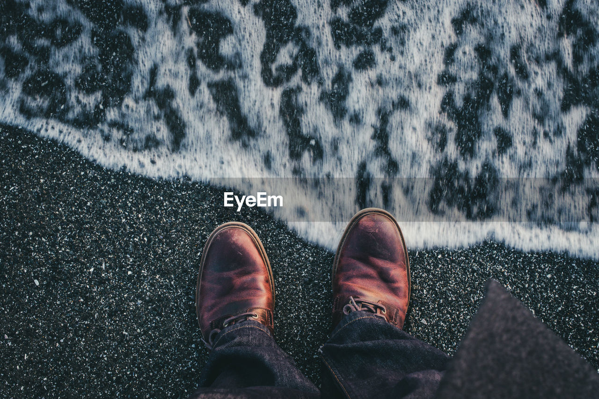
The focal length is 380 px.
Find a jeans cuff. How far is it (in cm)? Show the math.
Pixel: (239, 331)
Opposite edges: (214, 338), (265, 325)
Apparent size = √((265 - 214)² + (338 - 325)²) = 53 px
Actual size ≈ 7.1 cm
Distance from the camera = focal length · actual size / apparent size = 380 · 7.1 / 53 = 50.9 cm
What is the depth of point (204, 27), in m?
0.586
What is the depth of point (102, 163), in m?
0.565
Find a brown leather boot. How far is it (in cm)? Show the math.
Pixel: (233, 281)
Opposite edges: (211, 349), (241, 223)
Apparent size = √((241 - 211)² + (349 - 223)²) = 130 px
Actual size ≈ 19.1 cm
Distance from the camera = focal length · actual size / apparent size = 380 · 19.1 / 130 = 55.8 cm
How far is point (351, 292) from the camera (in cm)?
54.5
